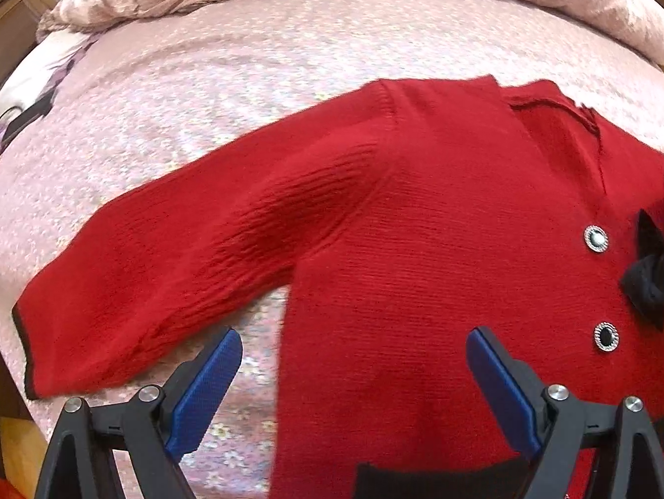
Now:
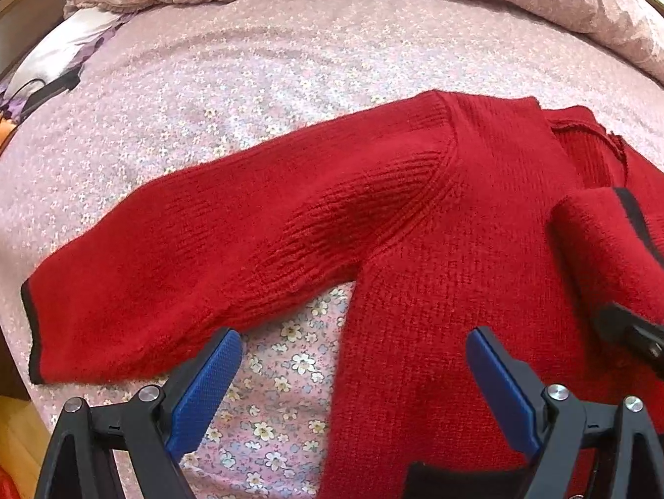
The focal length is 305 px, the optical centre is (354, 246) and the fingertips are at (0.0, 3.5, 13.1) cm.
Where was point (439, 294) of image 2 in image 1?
[376, 292]
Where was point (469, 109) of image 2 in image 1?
[415, 95]
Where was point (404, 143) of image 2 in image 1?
[341, 138]
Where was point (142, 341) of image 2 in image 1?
[109, 352]
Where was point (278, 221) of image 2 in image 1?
[211, 231]
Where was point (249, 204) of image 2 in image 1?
[192, 216]
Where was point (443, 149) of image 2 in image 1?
[380, 140]
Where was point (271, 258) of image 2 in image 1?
[202, 268]
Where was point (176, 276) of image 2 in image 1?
[133, 290]
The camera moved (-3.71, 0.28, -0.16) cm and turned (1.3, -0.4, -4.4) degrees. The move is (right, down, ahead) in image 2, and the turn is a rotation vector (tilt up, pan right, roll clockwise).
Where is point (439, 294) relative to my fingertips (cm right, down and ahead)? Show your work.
Match in image 1: (376, 292)
Lens distortion: small
Corrected for the turn = (376, 292) rotated by (-1.3, 0.4, 4.4) degrees = (374, 301)
Shift in x = 374 − 439 = -65 px
Pixels from centre = 374 − 354 = 20 px
Depth = (focal length × move right − pixels from centre × move ahead) ÷ shift = (305 × (-3.71) − 20 × (-0.16)) ÷ (-65) = (-1131.55 − (-3.2)) ÷ (-65) = -1128.35 ÷ (-65) = 17.4 cm
Right of the camera ≈ 5.0 cm
Down from the camera ≈ 2.9 cm
From the fingertips = (right, down, depth) − fingertips = (5.0, 2.9, 17.4) − (0.0, 3.5, 13.1) = (5.0, -0.6, 4.3) cm
If I closed now, would that point be between the fingertips? no
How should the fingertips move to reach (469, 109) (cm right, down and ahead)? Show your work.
Match in image 1: (415, 95)
Lens distortion: too large to triangulate
Depth by eye ≈ 22.7 cm
Right of the camera ≈ 9.8 cm
Down from the camera ≈ -11.6 cm
From the fingertips = (right, down, depth) − fingertips = (9.8, -11.6, 22.7) − (0.0, 3.5, 13.1) = (9.8, -15.1, 9.6) cm
If I closed now, would that point be between the fingertips? no
